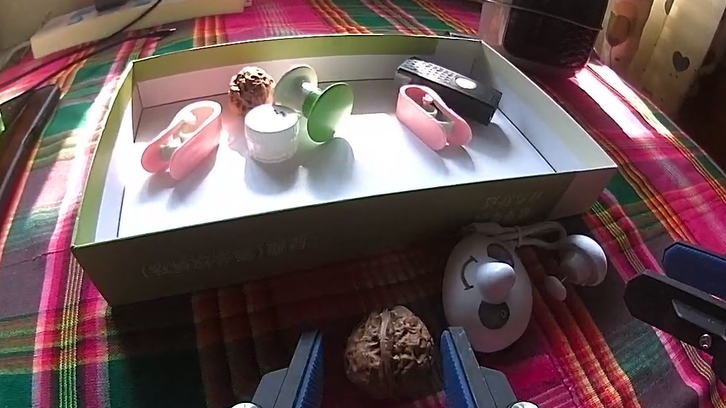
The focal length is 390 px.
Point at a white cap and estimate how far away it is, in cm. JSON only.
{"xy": [269, 126], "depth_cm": 17.3}
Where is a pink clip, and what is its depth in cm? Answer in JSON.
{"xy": [422, 109], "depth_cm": 20.3}
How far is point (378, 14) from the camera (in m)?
0.369
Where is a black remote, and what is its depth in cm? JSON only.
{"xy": [468, 98], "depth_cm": 21.8}
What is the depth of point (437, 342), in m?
0.137
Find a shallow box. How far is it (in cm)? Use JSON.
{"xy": [433, 197], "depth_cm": 13.7}
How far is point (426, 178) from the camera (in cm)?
19.3
